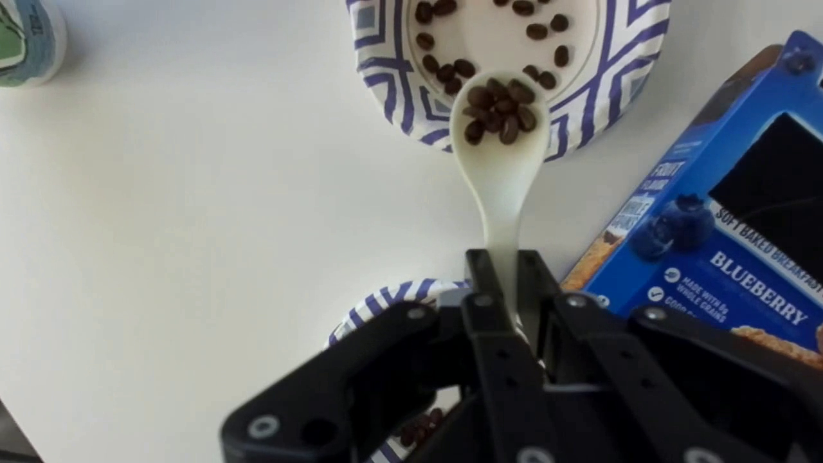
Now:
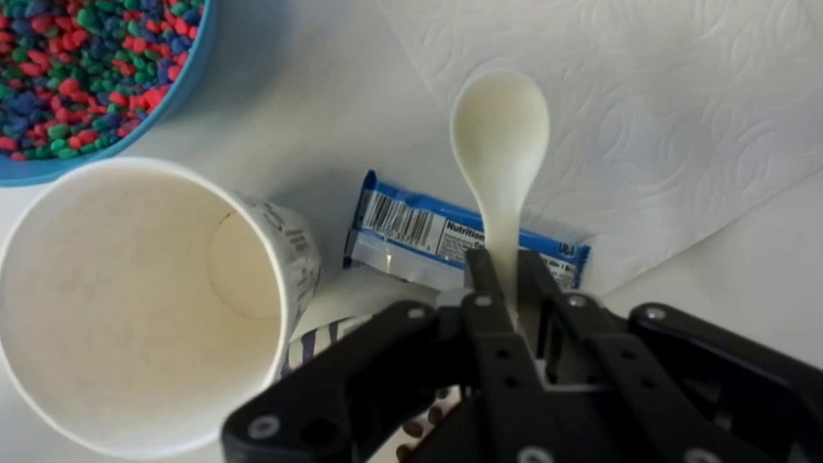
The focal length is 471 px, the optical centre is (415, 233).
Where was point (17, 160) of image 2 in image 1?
out of view
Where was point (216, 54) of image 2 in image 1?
out of view
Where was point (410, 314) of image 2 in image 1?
on the gripper
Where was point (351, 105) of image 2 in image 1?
out of view
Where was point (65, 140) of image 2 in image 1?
out of view
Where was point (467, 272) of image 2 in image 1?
on the gripper
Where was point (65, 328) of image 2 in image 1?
out of view
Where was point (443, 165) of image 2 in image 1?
out of view
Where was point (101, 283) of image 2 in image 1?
out of view
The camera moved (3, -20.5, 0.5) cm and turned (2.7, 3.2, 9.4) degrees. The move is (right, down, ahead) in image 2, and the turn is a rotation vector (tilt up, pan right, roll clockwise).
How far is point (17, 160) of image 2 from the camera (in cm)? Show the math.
Match in image 1: out of view, so can't triangulate
Depth by eye ≈ 22.1 cm
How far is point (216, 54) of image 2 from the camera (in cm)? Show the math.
Match in image 1: out of view, so can't triangulate
Depth by eye ≈ 24.8 cm
